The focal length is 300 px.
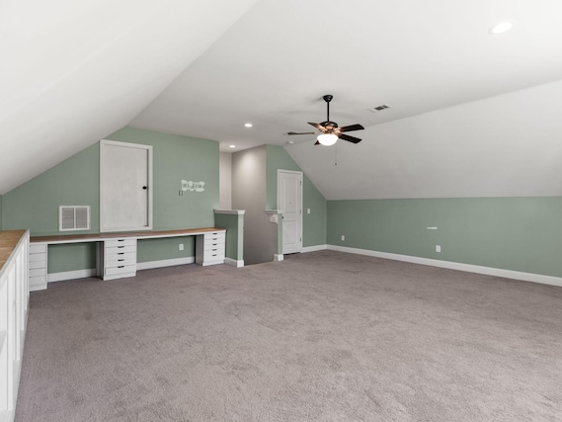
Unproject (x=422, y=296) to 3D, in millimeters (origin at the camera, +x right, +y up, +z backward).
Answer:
(1955, -1188, -4151)

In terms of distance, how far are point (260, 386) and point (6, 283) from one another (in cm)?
160

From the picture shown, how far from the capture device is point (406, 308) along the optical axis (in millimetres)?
3673

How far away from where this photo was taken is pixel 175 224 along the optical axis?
6.17 m

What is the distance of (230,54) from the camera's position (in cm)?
301

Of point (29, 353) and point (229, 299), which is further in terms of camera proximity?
point (229, 299)

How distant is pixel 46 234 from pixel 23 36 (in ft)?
16.5

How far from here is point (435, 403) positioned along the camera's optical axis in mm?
1909

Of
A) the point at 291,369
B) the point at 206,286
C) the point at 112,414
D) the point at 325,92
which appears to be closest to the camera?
the point at 112,414

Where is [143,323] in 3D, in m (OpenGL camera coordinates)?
(-1.43, -1.17, -3.21)

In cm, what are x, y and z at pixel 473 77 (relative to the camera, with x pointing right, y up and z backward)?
(220, 152, -341)

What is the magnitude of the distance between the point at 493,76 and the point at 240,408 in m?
4.09

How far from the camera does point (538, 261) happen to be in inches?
194

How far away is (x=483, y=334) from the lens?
2940mm

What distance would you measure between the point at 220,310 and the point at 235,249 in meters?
2.49

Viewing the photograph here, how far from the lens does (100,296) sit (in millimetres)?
4101

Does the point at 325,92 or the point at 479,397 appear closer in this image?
the point at 479,397

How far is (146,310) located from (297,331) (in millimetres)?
1825

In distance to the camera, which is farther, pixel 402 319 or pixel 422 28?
pixel 402 319

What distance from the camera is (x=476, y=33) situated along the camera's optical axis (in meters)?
2.55

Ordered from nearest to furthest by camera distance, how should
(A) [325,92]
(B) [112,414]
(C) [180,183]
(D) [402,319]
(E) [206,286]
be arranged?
1. (B) [112,414]
2. (D) [402,319]
3. (A) [325,92]
4. (E) [206,286]
5. (C) [180,183]

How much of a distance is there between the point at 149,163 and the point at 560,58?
6.06m

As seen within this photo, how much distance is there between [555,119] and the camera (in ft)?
12.6
